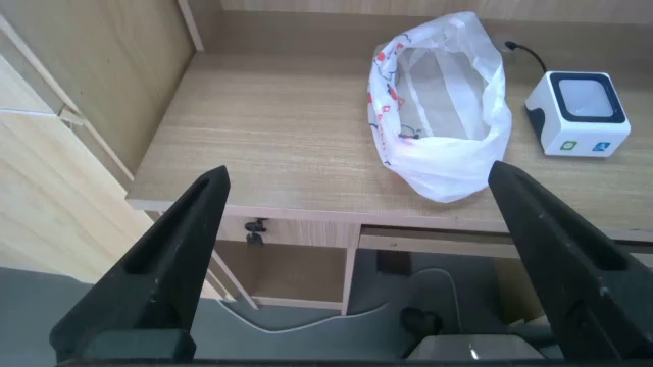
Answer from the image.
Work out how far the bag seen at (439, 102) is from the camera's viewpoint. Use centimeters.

Approx. 54.8 cm

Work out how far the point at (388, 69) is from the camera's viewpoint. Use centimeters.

Approx. 53.6 cm

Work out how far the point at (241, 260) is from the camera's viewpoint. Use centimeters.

Approx. 82.3 cm

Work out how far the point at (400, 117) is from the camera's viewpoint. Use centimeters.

Approx. 53.0 cm

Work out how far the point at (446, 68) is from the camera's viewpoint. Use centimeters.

Approx. 58.5 cm

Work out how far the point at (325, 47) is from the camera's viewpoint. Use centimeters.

Approx. 62.9 cm

